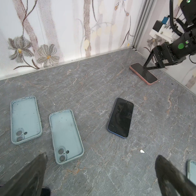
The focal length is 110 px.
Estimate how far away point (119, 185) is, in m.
0.274
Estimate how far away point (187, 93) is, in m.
0.533
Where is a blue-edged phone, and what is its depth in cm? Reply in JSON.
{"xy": [120, 118], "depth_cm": 38.4}
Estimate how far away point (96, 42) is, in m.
0.627
